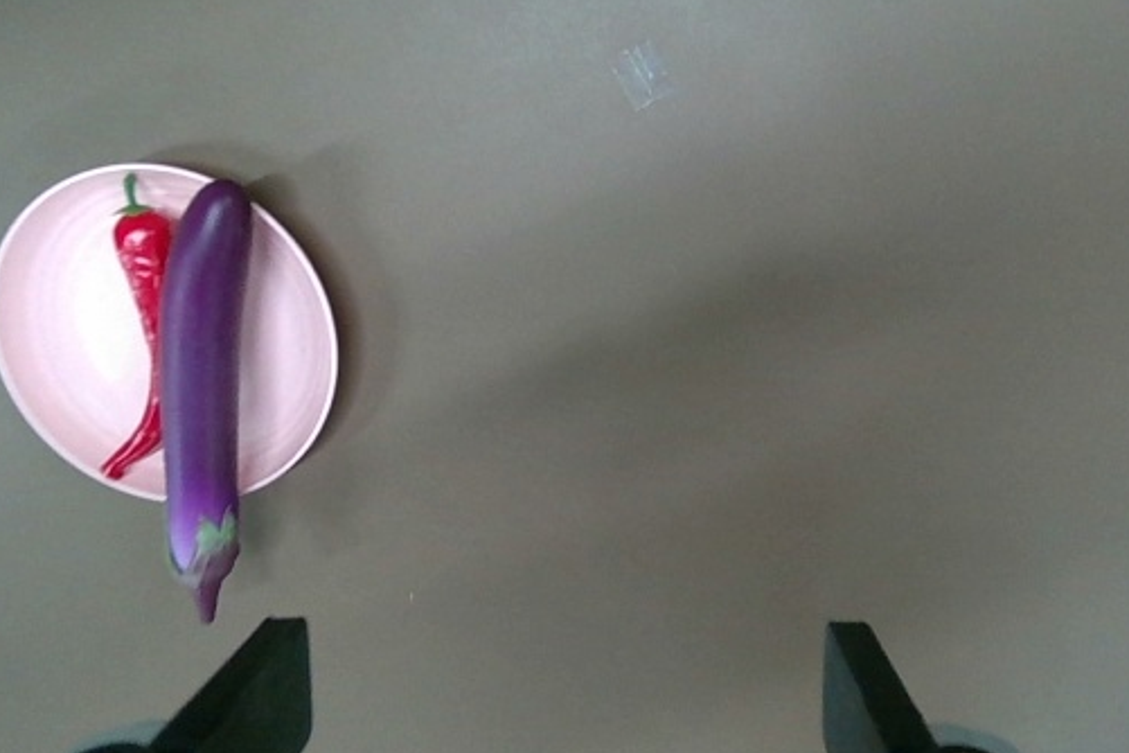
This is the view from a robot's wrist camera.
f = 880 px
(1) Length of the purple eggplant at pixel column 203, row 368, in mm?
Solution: I'd guess 219 mm.
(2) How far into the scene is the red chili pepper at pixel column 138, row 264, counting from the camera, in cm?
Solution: I'd estimate 46.7 cm.
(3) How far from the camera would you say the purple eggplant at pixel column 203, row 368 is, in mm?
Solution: I'd say 453 mm.
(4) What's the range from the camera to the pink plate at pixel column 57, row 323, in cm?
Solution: About 49.5 cm from the camera.
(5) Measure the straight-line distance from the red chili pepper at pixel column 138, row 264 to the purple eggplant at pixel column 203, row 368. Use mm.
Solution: They're about 71 mm apart.
